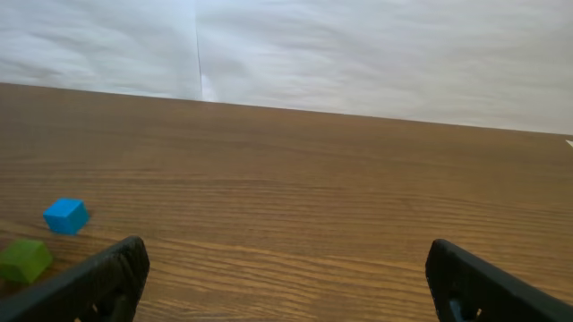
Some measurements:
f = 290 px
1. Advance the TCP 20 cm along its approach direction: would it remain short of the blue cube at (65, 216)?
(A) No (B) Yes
A
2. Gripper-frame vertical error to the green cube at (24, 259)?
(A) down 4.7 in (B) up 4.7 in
A
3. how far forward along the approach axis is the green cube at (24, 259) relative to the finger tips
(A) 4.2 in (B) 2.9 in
A
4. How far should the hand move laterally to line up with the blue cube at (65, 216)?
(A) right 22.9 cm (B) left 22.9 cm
B
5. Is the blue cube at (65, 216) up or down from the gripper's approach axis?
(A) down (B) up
A
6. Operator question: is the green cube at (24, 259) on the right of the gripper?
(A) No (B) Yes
A
